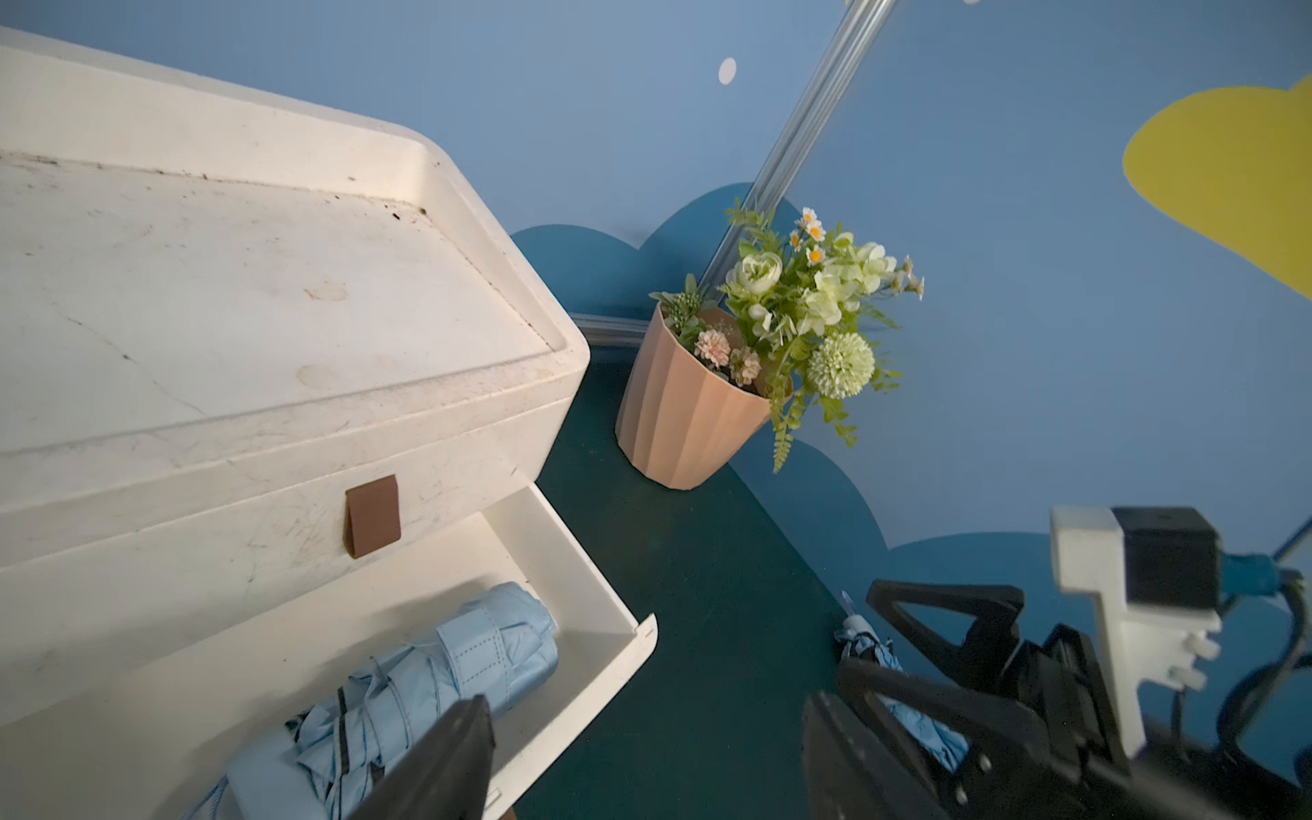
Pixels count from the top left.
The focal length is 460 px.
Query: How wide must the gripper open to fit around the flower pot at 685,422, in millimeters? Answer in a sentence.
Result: The breadth of the flower pot at 685,422 is about 153 millimeters.
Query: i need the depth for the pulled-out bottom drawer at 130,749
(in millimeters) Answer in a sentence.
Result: The pulled-out bottom drawer at 130,749 appears at a camera distance of 207 millimeters.
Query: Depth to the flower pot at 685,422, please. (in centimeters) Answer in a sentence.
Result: The flower pot at 685,422 is at a depth of 52.5 centimeters.
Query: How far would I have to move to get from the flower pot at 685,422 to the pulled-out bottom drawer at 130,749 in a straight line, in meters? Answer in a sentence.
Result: A string stretched from the flower pot at 685,422 to the pulled-out bottom drawer at 130,749 would measure 0.447 meters.
